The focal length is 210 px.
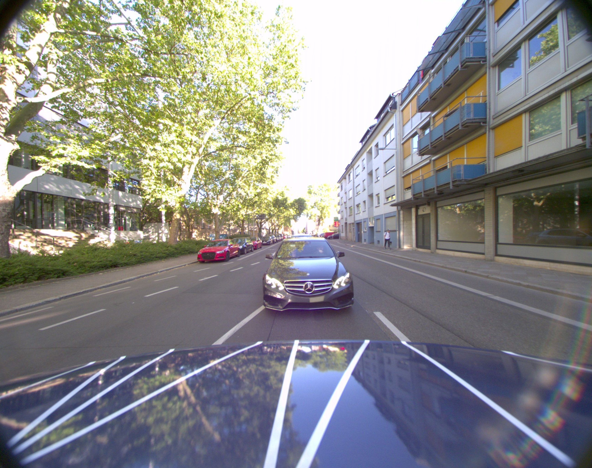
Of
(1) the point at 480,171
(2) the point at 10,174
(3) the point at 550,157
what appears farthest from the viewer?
(2) the point at 10,174

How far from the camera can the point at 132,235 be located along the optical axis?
87.3 ft

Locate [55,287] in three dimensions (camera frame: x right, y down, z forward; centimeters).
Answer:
(-841, 176, 723)

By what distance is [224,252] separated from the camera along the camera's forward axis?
41.7 feet

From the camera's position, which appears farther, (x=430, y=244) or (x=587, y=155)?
(x=430, y=244)

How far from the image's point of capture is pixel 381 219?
22.1 meters

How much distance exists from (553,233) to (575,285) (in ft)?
37.2

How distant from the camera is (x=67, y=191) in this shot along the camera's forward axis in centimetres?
1933

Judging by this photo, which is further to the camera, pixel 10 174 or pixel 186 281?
pixel 10 174

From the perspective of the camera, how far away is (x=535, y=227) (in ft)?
43.3

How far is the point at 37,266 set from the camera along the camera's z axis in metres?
7.21

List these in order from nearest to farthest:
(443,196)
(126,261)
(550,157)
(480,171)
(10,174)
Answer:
(550,157) < (480,171) < (126,261) < (443,196) < (10,174)

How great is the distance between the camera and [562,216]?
13.1m

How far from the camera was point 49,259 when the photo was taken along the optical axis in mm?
8625

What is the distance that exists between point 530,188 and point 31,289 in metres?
17.8

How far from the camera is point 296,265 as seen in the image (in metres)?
4.91

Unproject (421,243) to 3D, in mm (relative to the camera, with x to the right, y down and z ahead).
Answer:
(9023, 537, 15105)

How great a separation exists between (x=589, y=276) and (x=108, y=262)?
58.3ft

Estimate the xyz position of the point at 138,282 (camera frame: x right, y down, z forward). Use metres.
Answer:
(-6.47, 1.87, 8.46)

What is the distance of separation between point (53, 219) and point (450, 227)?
31.8m

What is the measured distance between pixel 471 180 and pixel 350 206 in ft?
87.9

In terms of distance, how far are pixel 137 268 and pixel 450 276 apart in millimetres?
14658

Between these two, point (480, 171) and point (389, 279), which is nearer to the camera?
point (389, 279)
